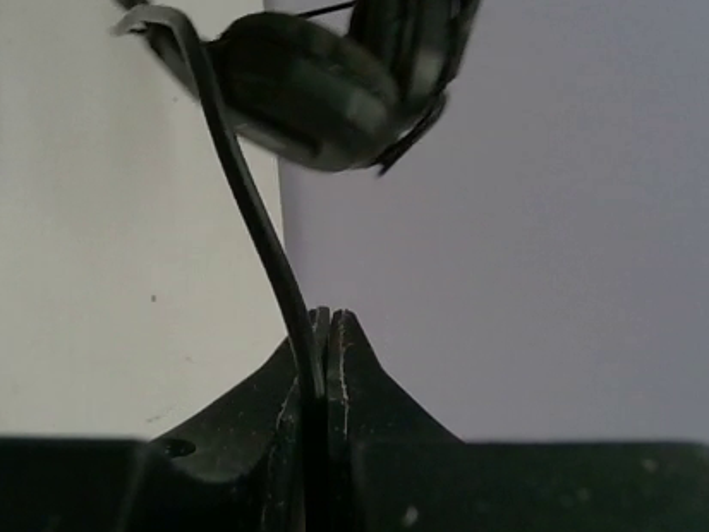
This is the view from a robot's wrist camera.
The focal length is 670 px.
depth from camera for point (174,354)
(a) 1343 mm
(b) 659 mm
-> (b) 659 mm
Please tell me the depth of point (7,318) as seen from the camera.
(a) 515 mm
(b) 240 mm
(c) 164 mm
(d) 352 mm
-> (a) 515 mm
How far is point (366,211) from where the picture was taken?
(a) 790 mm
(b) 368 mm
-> (a) 790 mm
